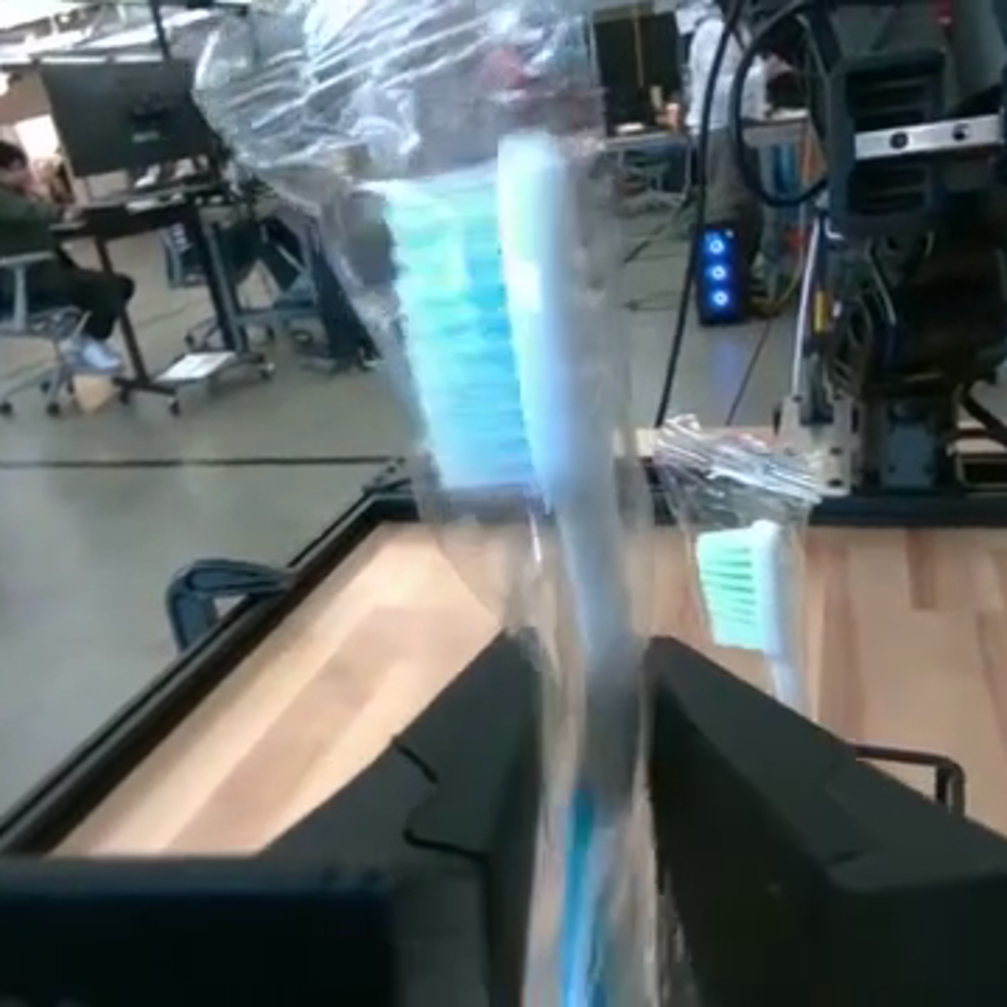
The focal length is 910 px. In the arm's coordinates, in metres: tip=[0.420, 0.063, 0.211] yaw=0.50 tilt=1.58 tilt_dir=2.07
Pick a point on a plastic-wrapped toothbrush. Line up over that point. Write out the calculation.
Plastic-wrapped toothbrush: at (499, 311)
Going straight down, the gripper lands at: (589, 669)
Error right in the picture ≈ -0.006 m
Error up in the picture ≈ 0.001 m
Picture right, in the arm's axes = (cos(yaw), sin(yaw)) = (cos(0.50), sin(0.50)) = (0.878, 0.479)
Picture up, in the arm's axes = (-sin(yaw), cos(yaw)) = (-0.479, 0.878)
Move = error right × picture right + error up × picture up = -0.006 × (0.878, 0.479) + 0.001 × (-0.479, 0.878) = (-0.006, -0.002) m
Goal = tip + move = (0.420, 0.063) + (-0.006, -0.002) = (0.414, 0.061) m
Length of the move = √((-0.006)² + (-0.002)²) = 0.006 m
Lined up already (within 0.02 m)? 0.006 < 0.02, so yes
